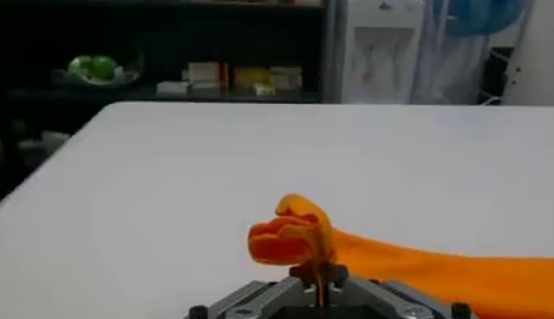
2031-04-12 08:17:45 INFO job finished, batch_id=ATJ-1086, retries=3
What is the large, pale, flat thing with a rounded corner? A white table
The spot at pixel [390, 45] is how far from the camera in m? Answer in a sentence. The depth is 1.55 metres.
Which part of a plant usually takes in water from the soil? The roots
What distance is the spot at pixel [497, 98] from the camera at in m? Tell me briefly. 1.70 metres from the camera.
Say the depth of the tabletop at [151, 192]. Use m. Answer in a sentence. The camera is 0.41 metres from the tabletop at [151, 192].
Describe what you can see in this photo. A gripper at the bottom of the view is holding a piece of bright orange cloth over a white table. Behind the table there is a dark shelf with some items on it. A white water dispenser stands near the shelf.
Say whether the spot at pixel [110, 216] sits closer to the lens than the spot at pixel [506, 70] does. Yes.
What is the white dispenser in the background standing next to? It is standing next to the dark shelf.
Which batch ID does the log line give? The batch ID is ATJ-1086.
